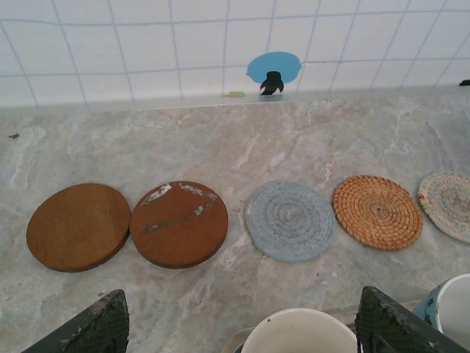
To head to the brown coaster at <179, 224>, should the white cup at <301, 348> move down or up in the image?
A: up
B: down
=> A
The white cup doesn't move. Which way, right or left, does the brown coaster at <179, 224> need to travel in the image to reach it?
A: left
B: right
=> B
